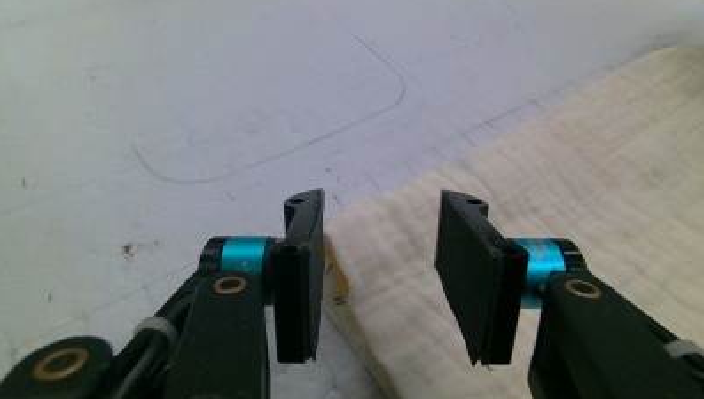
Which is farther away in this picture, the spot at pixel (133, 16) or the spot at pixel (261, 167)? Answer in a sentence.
Of the spot at pixel (133, 16) and the spot at pixel (261, 167), the more remote from the camera is the spot at pixel (133, 16).

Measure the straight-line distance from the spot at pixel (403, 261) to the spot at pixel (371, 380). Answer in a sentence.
The Euclidean distance from the spot at pixel (403, 261) to the spot at pixel (371, 380) measures 3.9 cm.

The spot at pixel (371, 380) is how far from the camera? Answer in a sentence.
As far as I can tell, the spot at pixel (371, 380) is 12.1 cm from the camera.

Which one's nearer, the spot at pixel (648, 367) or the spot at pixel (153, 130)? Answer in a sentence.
Looking at the spot at pixel (648, 367) and the spot at pixel (153, 130), what sits nearer the lens is the spot at pixel (648, 367).

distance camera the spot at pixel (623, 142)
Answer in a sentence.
The spot at pixel (623, 142) appears at a camera distance of 20.6 cm.

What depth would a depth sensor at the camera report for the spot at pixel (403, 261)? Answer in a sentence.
The camera depth at the spot at pixel (403, 261) is 13.2 cm.

